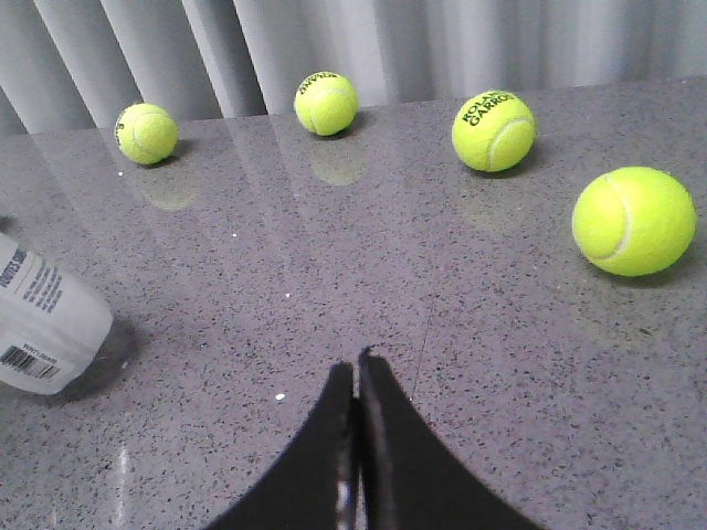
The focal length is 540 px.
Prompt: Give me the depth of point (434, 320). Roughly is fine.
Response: Its depth is about 0.35 meters.

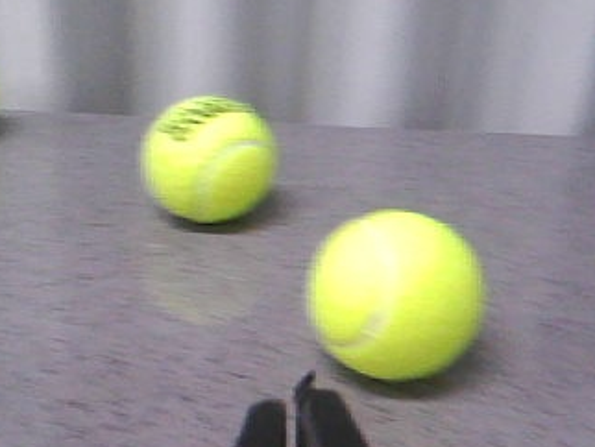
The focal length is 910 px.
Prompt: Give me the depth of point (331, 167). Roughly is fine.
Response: Its depth is about 0.57 meters.

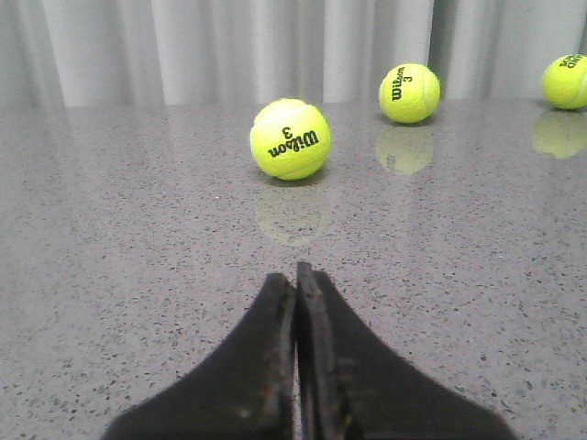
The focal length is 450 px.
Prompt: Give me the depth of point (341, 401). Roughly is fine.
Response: Its depth is about 0.07 meters.

